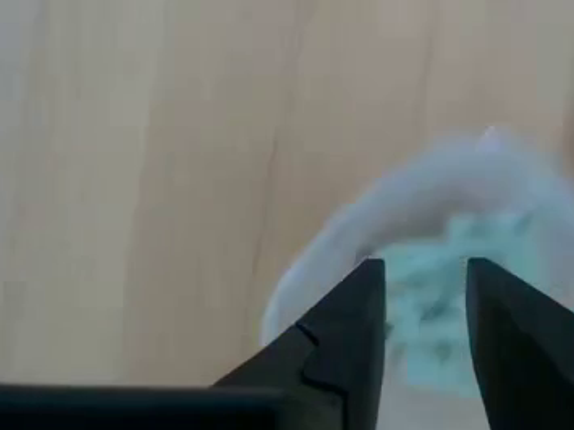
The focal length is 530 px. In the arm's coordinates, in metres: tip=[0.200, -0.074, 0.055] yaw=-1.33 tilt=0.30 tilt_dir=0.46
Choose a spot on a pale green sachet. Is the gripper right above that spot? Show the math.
Pale green sachet: pixel (476, 243)
Where the gripper would land: (405, 236)
Offset right in the picture: about 0.023 m
Offset up in the picture: about -0.002 m
Picture right, in the arm's axes = (cos(yaw), sin(yaw)) = (cos(-1.33), sin(-1.33)) = (0.238, -0.971)
Picture up, in the arm's axes = (-sin(yaw), cos(yaw)) = (0.971, 0.238)
Move = offset right * picture right + offset up * picture up = 0.023 * (0.238, -0.971) + (-0.002) * (0.971, 0.238) = (0.004, -0.023) m
Target = tip + move = (0.200, -0.074) + (0.004, -0.023) = (0.204, -0.097) m
Length of the move = sqrt(0.004^2 + (-0.023)^2) = 0.023 m
Lined up (within 0.02 m)? 0.023 >= 0.02, so no
